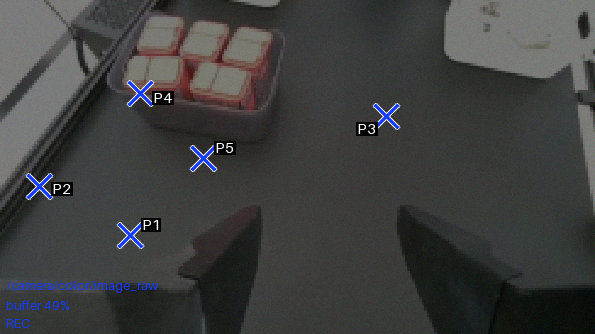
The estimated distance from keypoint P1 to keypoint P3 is 37.6 centimetres.
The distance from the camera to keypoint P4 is 34.9 centimetres.
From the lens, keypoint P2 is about 37.6 centimetres away.
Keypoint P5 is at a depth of 40.3 centimetres.
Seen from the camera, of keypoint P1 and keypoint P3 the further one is keypoint P3.
